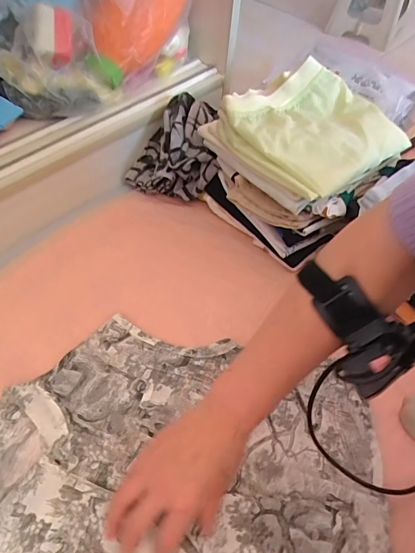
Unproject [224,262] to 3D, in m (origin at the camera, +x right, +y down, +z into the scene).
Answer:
(0.026, -0.022, 0.602)

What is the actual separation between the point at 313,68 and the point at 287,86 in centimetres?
4.2

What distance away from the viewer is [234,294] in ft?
1.883

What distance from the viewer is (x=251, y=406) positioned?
331 millimetres

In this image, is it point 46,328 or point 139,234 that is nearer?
point 46,328

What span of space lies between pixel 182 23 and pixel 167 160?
23.1 centimetres

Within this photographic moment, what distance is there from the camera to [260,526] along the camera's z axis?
38.1 cm

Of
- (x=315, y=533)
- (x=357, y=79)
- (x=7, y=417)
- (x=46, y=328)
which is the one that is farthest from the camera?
(x=357, y=79)

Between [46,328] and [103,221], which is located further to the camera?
[103,221]

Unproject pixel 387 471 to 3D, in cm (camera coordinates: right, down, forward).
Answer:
(19.2, 20.7, 42.7)

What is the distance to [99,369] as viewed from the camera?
0.471 m

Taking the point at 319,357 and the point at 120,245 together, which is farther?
the point at 120,245

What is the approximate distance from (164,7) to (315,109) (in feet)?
0.835

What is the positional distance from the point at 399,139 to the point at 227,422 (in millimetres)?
454

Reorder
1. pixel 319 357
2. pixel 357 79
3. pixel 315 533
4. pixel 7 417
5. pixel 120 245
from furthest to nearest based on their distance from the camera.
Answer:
pixel 357 79 > pixel 120 245 > pixel 7 417 > pixel 315 533 > pixel 319 357

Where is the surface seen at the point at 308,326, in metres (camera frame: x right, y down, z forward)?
(0.077, 0.038, 0.307)

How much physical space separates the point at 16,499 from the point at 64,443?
0.206 ft

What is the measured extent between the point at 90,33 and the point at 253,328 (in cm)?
44.9

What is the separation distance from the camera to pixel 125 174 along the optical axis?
63.8 centimetres

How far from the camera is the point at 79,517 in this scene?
0.378 metres

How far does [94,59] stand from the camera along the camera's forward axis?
21.80 inches

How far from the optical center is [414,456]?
448 mm

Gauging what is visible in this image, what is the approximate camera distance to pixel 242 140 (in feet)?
1.710
